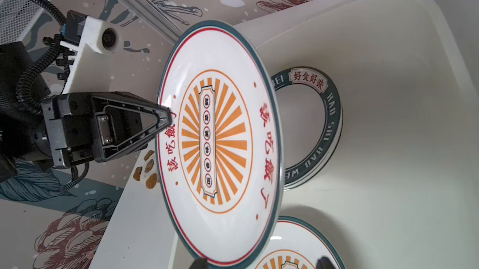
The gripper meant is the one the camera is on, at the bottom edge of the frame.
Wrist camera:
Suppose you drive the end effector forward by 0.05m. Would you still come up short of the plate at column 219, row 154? Yep
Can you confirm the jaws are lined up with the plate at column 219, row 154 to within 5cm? Yep
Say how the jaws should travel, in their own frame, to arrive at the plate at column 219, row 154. Left by 0.031m; down by 0.021m; forward by 0.108m
